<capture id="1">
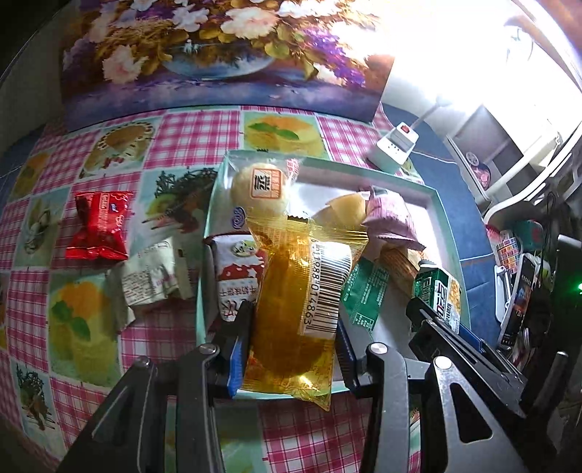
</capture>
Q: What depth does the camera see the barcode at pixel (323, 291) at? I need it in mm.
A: Around 96mm.
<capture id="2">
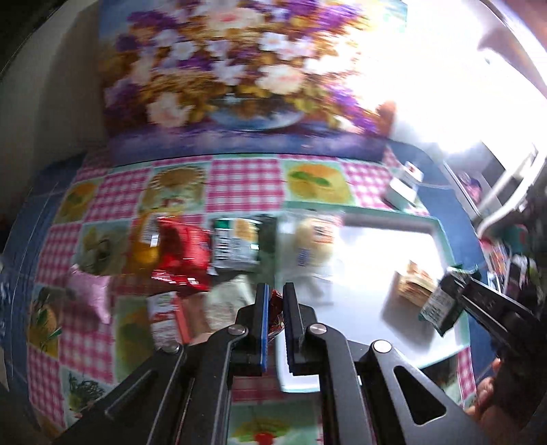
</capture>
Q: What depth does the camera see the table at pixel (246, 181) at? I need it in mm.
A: Around 337mm.
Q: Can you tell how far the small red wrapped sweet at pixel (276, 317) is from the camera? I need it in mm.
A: Around 117mm.
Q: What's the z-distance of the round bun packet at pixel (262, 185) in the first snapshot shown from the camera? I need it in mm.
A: Around 182mm.
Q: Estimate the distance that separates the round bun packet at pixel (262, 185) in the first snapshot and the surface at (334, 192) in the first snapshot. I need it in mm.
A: Around 110mm.
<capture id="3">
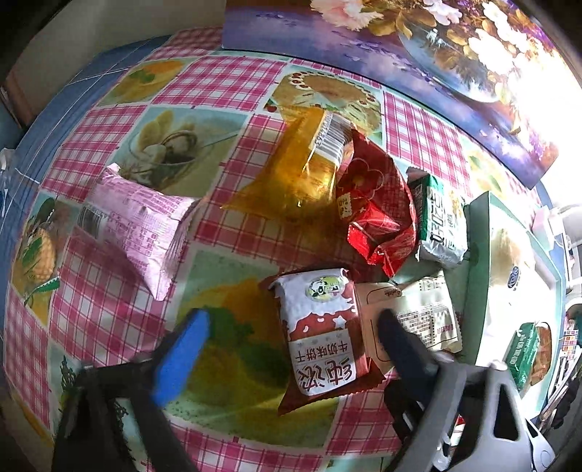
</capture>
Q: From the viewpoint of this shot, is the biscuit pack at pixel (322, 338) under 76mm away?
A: No.
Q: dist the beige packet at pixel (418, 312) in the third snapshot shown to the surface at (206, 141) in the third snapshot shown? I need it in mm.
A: Around 203mm.
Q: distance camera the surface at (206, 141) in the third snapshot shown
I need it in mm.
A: Around 160mm.
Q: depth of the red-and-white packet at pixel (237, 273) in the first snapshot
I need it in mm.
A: Around 164mm.
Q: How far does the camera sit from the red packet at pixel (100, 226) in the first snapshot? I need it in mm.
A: Around 150mm.
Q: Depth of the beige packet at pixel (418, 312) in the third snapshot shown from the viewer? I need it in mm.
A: Around 121mm.
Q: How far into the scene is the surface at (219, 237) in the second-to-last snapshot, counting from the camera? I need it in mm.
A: Around 248mm.
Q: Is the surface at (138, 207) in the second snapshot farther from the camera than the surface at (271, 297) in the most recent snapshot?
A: Yes.
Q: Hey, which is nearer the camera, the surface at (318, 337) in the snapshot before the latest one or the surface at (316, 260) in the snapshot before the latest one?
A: The surface at (318, 337) in the snapshot before the latest one.
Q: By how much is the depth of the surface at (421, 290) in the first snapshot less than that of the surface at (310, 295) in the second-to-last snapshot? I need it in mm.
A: 76mm.
